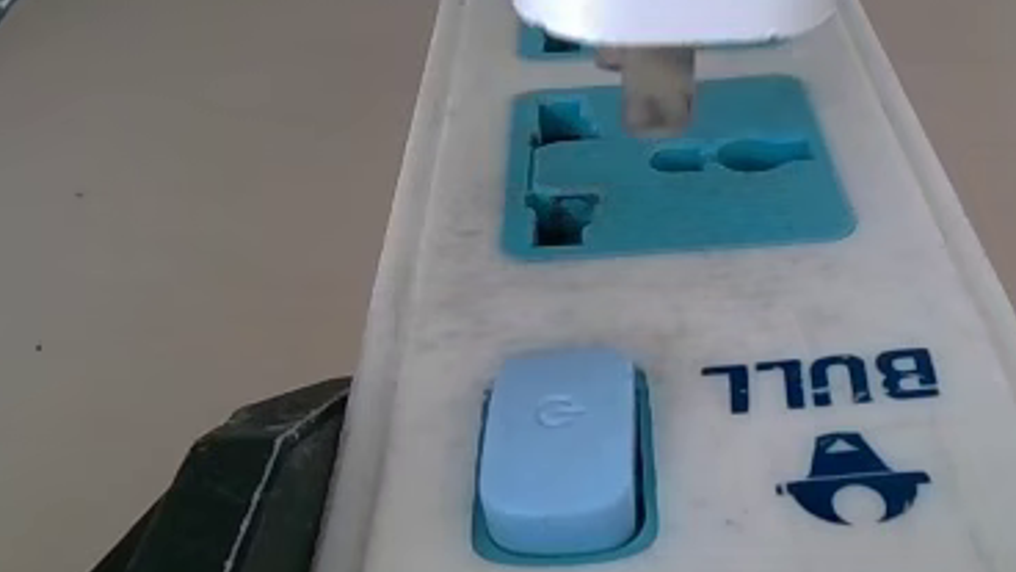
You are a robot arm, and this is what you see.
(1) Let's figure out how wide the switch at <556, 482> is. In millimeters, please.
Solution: 11 mm
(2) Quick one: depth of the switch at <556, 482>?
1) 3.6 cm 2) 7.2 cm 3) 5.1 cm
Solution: 2
